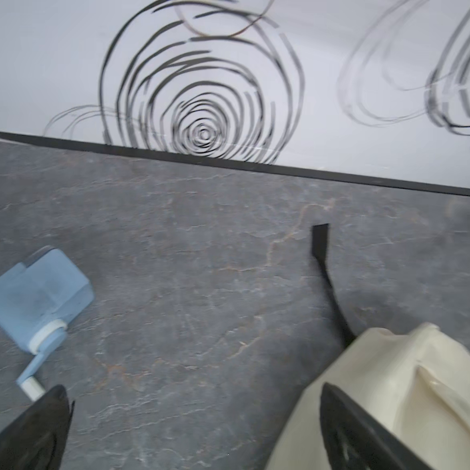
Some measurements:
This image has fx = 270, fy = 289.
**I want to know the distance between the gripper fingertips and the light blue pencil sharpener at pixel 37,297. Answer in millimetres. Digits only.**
212

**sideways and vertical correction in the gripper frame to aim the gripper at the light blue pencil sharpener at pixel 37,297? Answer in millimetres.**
left 147, then down 67

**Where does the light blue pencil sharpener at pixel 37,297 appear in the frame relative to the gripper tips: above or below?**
above

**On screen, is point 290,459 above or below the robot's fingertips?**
below

